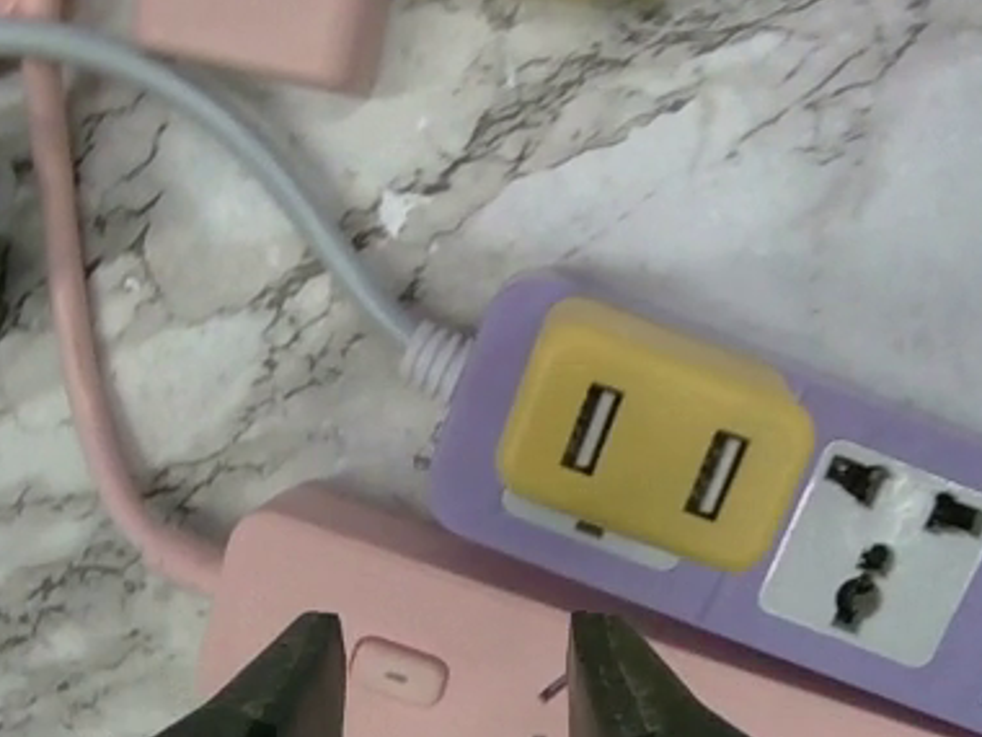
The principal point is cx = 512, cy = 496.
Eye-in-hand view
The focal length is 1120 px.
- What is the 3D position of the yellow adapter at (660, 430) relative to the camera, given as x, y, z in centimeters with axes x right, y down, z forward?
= [2.4, -1.1, 18.6]
